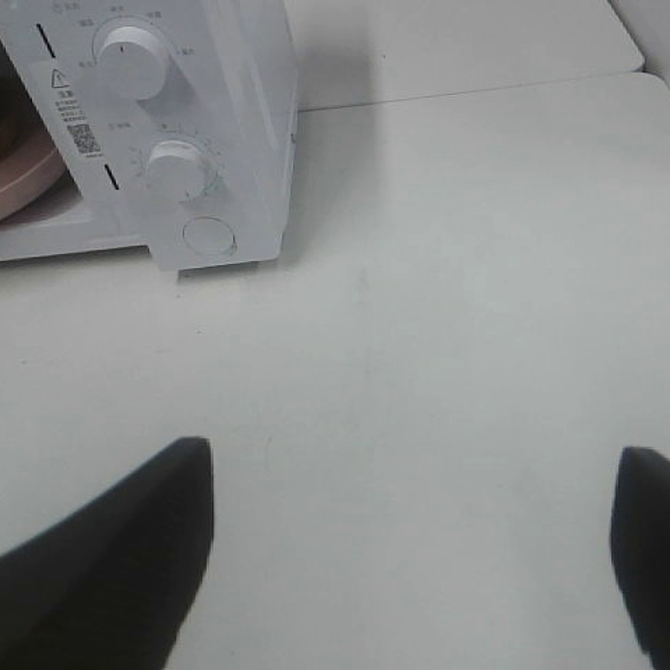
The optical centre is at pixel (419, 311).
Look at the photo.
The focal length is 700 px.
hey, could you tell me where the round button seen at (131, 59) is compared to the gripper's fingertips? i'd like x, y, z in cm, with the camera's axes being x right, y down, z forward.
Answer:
(-15.9, -17.0, 26.9)
